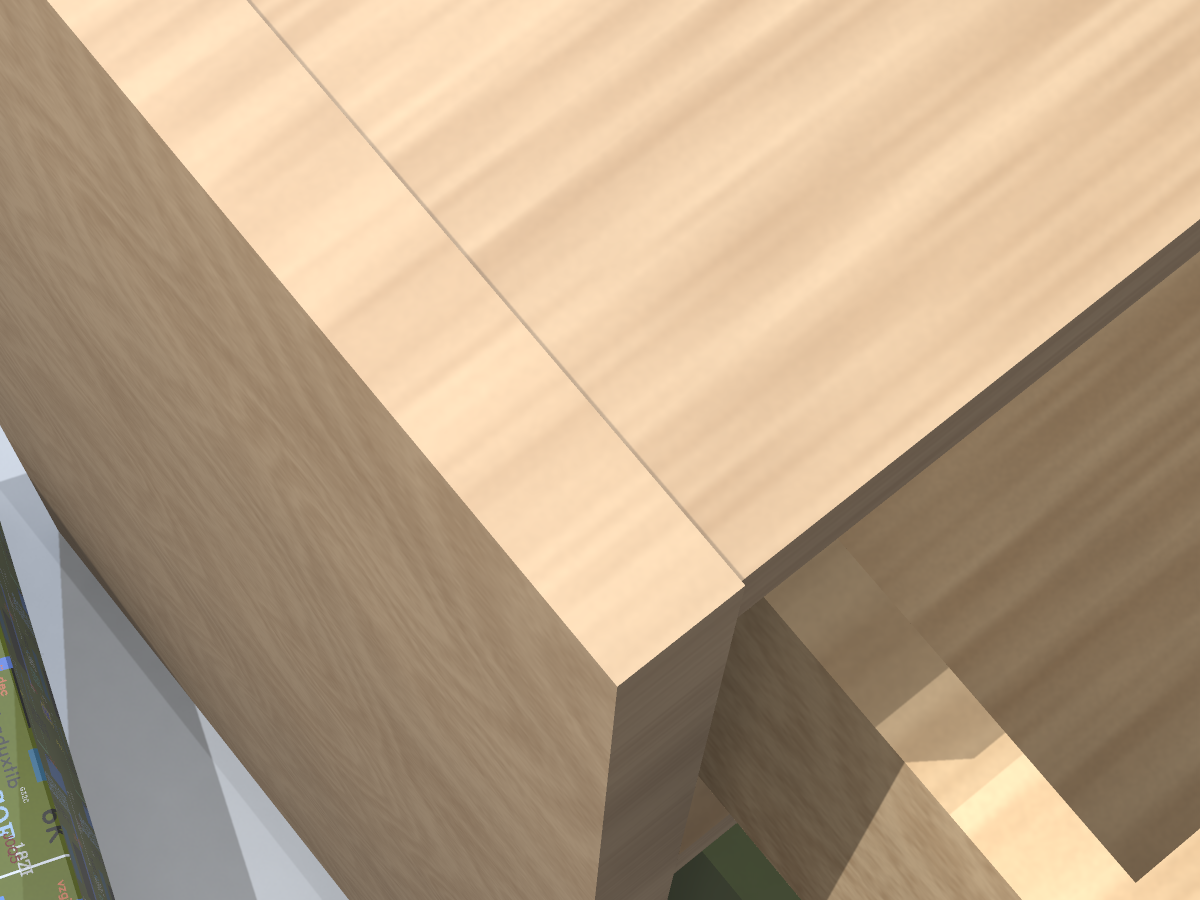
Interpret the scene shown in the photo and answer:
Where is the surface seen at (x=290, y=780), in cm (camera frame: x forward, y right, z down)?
(57.3, -6.0, 6.4)

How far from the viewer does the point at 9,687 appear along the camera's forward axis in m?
0.606

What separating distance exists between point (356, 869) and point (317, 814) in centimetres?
1.6

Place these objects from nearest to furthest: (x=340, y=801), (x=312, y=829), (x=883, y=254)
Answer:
(x=883, y=254), (x=340, y=801), (x=312, y=829)

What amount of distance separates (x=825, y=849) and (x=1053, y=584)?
0.170 ft

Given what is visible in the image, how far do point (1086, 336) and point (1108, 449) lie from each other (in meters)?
0.105

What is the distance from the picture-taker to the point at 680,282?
0.220 metres

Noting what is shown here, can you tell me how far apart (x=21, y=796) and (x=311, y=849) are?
0.086 meters

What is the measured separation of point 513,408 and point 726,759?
97 millimetres

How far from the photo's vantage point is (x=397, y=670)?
1.026ft

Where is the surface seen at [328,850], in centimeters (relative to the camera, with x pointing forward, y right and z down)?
(61.5, -5.6, 8.3)

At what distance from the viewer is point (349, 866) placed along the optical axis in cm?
59.1

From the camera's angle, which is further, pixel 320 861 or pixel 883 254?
pixel 320 861

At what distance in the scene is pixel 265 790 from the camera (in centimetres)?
66.8

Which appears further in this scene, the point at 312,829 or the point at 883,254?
the point at 312,829

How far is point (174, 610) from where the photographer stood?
1.768 ft

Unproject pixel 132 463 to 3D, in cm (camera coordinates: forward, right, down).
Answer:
(41.8, -6.6, 0.2)

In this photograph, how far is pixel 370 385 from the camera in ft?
0.709

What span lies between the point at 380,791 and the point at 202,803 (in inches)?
10.29

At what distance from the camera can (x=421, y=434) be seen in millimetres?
215

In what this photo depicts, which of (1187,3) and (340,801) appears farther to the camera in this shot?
(340,801)

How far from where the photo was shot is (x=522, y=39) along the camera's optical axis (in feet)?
0.740

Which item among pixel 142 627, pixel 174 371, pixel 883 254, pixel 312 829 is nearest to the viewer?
pixel 883 254
